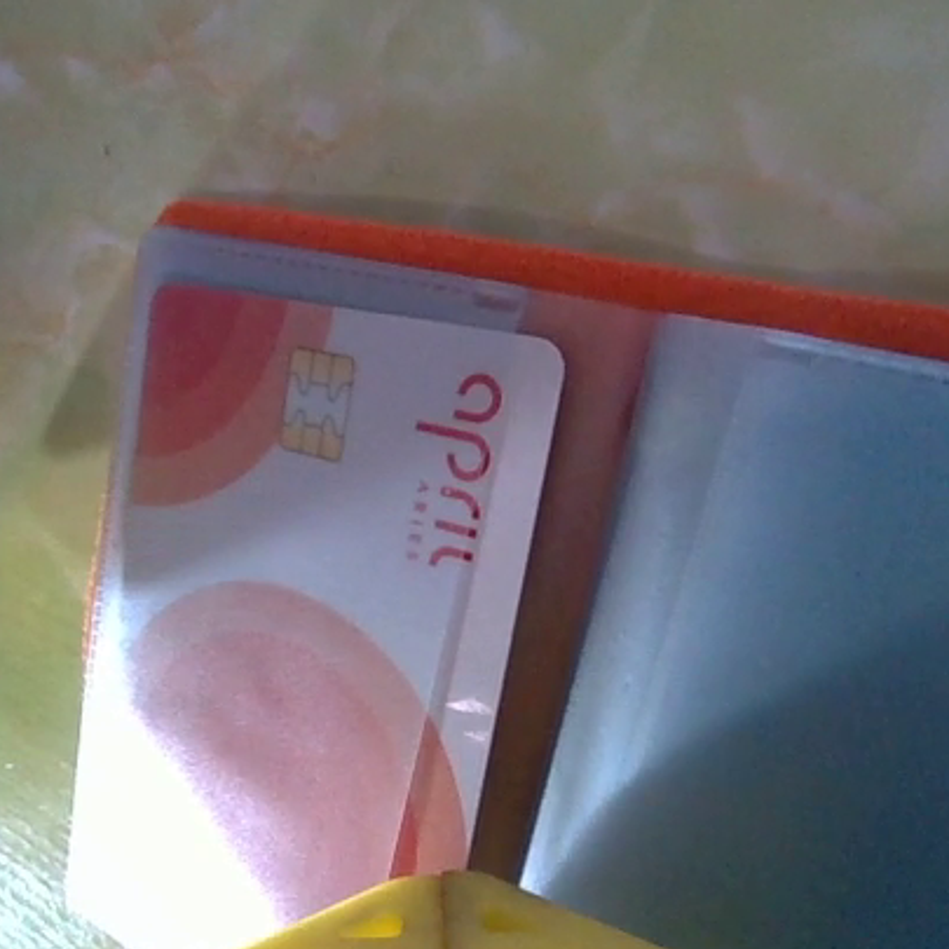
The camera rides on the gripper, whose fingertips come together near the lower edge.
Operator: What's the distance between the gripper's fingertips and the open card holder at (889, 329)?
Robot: approx. 70 mm
